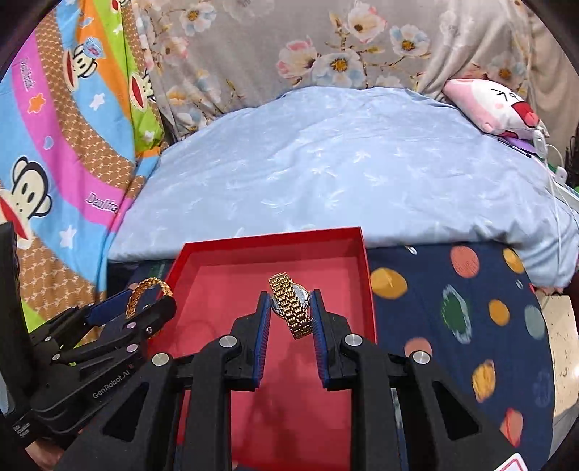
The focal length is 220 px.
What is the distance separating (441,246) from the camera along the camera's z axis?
0.244m

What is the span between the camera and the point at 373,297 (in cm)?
23.2

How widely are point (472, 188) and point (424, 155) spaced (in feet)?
0.455

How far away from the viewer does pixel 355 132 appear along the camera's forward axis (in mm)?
505

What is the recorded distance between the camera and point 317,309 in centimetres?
9.7

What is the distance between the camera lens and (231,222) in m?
0.332

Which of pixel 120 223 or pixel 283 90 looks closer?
pixel 120 223

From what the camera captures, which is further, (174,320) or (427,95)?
(427,95)

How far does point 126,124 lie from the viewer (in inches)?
20.47

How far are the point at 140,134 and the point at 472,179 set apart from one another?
1038 mm

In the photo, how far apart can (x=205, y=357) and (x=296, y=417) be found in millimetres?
159

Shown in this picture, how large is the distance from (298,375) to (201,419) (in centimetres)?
17.6

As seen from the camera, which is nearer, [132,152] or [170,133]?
[132,152]

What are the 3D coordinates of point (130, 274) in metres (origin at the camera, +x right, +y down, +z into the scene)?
(-0.321, 0.061, 0.362)

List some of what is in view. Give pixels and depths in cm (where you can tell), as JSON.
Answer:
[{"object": "cartoon monkey sheet", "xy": [54, 145]}, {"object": "gold watch", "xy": [291, 308], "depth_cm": 11.6}, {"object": "grey floral curtain", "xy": [326, 44]}]

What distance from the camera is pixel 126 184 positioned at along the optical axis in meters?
0.485

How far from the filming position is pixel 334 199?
0.319 m

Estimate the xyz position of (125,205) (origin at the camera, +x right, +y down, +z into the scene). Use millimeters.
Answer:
(-426, -100, 456)
